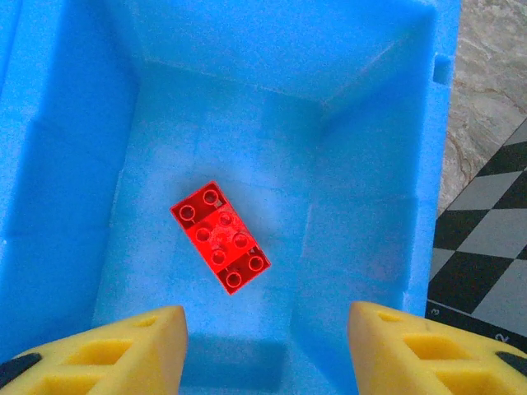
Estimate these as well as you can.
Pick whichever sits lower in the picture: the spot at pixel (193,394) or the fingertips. The spot at pixel (193,394)
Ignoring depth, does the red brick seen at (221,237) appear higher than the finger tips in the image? Yes
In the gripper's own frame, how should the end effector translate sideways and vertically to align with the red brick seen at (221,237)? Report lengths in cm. Left: 3 centimeters, down: 3 centimeters
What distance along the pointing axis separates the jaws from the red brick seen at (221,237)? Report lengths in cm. About 9 centimeters
